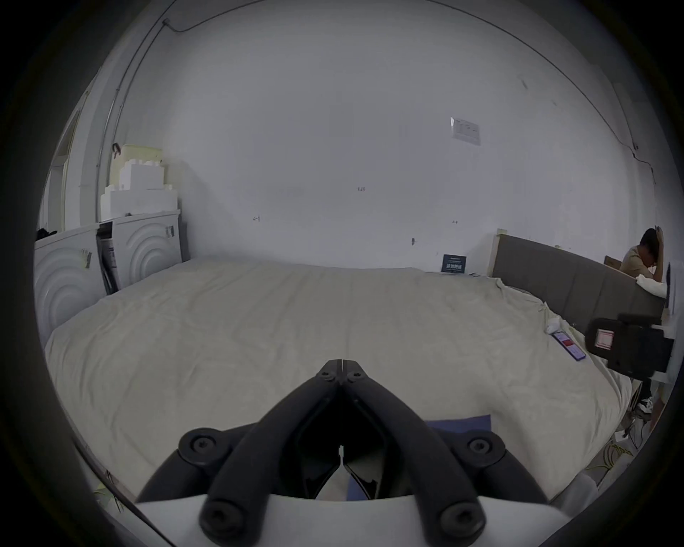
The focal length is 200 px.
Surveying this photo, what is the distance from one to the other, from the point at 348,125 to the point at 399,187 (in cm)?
49.0

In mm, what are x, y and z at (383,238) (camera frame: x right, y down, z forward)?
(241, -215, 1173)

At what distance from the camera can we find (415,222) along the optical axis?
3.727 ft

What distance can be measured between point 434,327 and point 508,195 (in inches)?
47.98

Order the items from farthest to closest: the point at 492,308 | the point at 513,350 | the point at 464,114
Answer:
the point at 464,114, the point at 492,308, the point at 513,350

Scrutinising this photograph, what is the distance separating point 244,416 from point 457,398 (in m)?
0.39

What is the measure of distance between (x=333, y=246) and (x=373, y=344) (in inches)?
31.93

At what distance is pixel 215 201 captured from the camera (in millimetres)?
1147

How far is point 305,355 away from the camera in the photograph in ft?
1.39

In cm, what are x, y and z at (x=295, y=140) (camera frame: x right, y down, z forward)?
(-28.5, -80.6, 102.4)

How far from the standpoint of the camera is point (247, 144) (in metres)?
1.03

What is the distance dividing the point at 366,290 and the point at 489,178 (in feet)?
3.74

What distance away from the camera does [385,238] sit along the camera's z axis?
117.4 cm

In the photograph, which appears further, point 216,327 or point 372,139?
point 372,139

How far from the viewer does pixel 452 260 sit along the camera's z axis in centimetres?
118.7

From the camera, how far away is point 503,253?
3.210 ft

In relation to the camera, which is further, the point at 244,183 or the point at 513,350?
the point at 244,183

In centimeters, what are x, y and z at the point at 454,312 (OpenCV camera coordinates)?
(40.1, 13.7, 64.3)

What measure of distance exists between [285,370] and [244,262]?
0.91 m

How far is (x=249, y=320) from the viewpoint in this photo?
52.6 centimetres

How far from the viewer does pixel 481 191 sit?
104.0cm

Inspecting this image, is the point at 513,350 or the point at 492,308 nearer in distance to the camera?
the point at 513,350

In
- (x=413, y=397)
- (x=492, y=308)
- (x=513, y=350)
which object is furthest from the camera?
(x=492, y=308)
